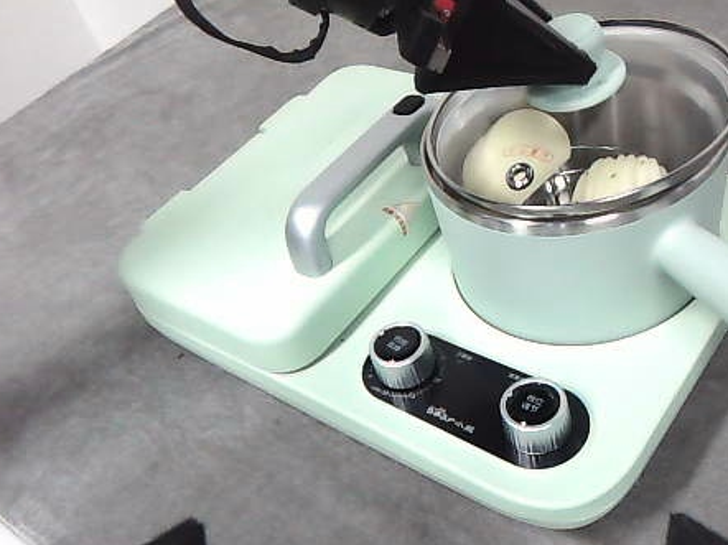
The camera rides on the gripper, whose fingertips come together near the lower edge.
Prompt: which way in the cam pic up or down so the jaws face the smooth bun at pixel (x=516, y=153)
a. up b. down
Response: a. up

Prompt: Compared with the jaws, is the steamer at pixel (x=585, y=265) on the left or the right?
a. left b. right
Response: b. right

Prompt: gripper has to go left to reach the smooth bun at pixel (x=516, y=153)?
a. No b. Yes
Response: a. No

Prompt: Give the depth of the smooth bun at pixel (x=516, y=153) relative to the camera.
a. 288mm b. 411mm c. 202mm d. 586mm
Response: b. 411mm

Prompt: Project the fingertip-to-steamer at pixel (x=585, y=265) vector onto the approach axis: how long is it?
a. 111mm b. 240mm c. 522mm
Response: b. 240mm

